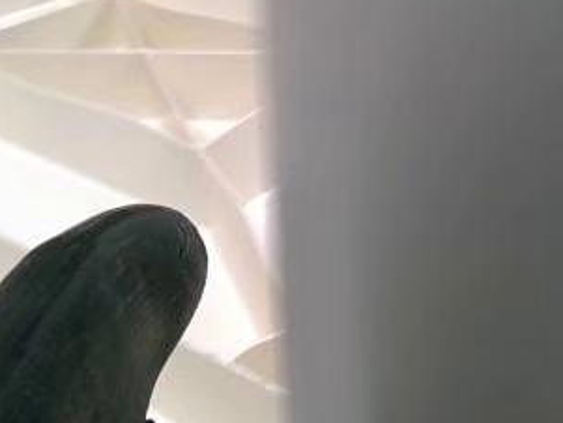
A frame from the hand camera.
Camera-to-surface at <34, 365> range?
2.6in
Measure the straight-line distance from the surface at <57, 330> to the surface at <38, 358>.
0.1in
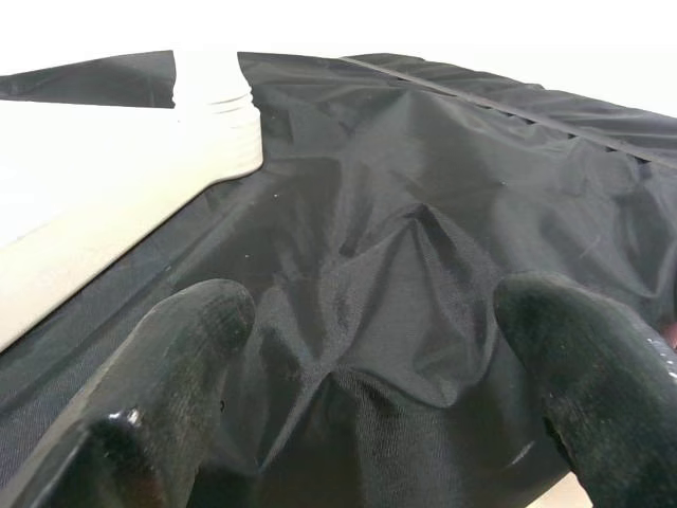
Camera-to-surface at <275, 365> range?
4.8in
Measure the straight-line distance from the surface at <28, 362> to the surface at <222, 325>.
3.8in
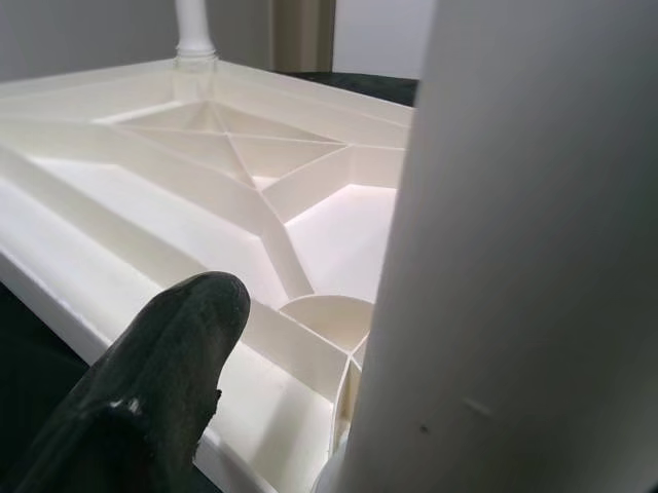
Camera-to-surface at <242, 312> range?
3.6in
Measure the straight-line distance from the surface at <276, 445> to the surface at <217, 294>.
2.7in
